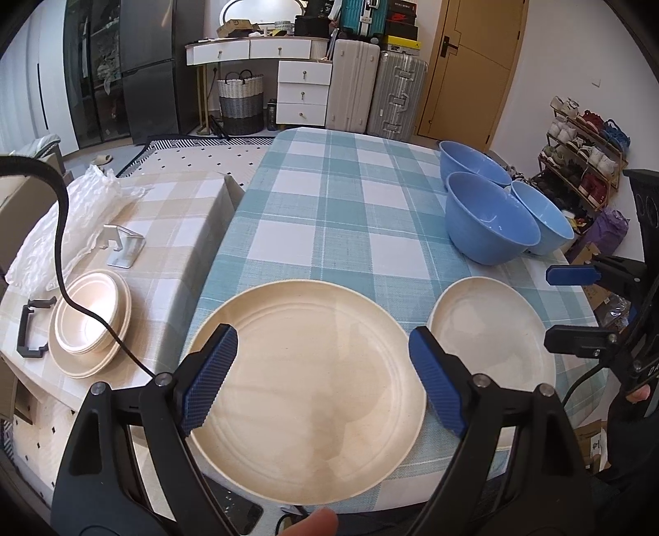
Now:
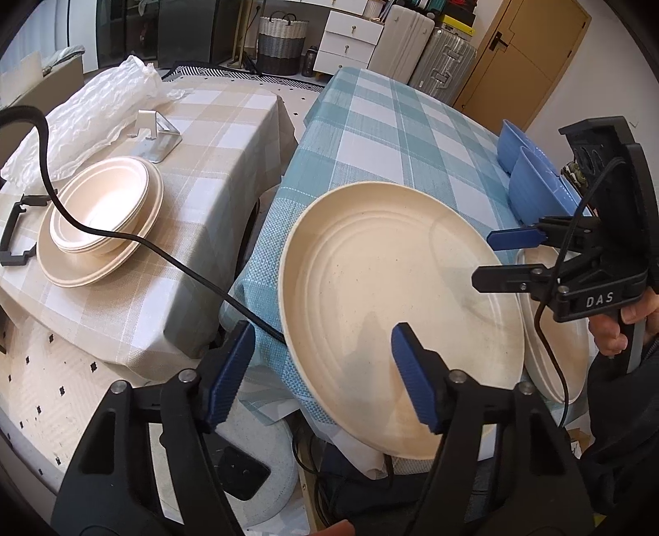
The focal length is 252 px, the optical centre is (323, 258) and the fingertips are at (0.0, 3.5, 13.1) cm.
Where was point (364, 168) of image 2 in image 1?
[271, 259]
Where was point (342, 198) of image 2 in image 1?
[235, 306]
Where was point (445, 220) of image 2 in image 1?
[341, 295]
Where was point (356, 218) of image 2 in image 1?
[251, 319]
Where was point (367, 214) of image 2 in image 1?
[261, 312]
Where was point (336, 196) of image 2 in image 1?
[227, 305]
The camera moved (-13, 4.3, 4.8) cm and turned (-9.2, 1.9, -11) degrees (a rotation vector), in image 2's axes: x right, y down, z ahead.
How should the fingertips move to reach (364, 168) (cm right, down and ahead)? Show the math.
In image 1: (271, 259)
Lens distortion: small
Without the rotation = (271, 259) rotated by (9.2, -1.9, 11) degrees = (266, 207)
Disparity in x = 266 - 364 = -98 px
Pixels from centre = 266 - 323 = -57 px
Depth = (focal length × move right - pixels from centre × move ahead) / disparity = (252 × (-13) - (-57) × 4.8) / (-98) = (-3276 - (-273.6)) / (-98) = -3002.4 / (-98) = 30.6 cm
Right of the camera ≈ 5.2 cm
Down from the camera ≈ -11.7 cm
From the fingertips = (right, down, depth) - fingertips = (5.2, -11.7, 30.6) - (0.0, 3.5, 13.1) = (5.2, -15.2, 17.5) cm
Would closing now pinch that exact spot? no
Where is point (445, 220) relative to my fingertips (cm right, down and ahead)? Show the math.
In image 1: (341, 295)
Lens distortion: too large to triangulate
Depth by eye ≈ 25.2 cm
Right of the camera ≈ 13.4 cm
Down from the camera ≈ -4.2 cm
From the fingertips = (right, down, depth) - fingertips = (13.4, -4.2, 25.2) - (0.0, 3.5, 13.1) = (13.4, -7.7, 12.1) cm
Would closing now pinch that exact spot? no
